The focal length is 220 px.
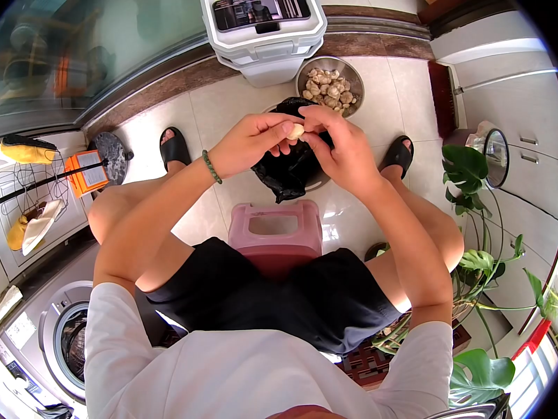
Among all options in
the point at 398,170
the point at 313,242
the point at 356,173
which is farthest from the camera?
the point at 398,170

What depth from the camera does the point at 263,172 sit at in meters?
0.510

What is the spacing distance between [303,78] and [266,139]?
564mm

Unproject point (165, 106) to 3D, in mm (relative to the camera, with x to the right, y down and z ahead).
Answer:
(-438, -414, 693)

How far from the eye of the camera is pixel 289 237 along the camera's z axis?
60.9 cm

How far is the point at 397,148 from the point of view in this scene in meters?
0.704

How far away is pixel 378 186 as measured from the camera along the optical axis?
0.266 metres

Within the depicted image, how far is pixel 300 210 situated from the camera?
74.5 centimetres

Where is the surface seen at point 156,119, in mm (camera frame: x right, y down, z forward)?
(-487, -372, 706)

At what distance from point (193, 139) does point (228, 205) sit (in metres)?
0.297

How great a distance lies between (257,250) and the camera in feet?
1.820

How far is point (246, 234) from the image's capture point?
2.063ft

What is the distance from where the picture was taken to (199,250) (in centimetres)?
46.5

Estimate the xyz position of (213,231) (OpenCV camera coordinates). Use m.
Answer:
(-0.272, 0.092, 0.864)

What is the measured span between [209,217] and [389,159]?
2.467ft

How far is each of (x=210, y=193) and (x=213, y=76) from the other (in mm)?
461

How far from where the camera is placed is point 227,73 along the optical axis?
0.661 metres

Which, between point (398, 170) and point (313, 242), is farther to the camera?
point (398, 170)

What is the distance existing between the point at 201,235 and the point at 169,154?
37.1 centimetres

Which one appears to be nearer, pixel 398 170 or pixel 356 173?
pixel 356 173

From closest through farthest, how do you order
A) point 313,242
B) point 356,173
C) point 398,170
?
point 356,173 < point 313,242 < point 398,170

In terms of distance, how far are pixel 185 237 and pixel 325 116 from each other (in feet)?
2.789
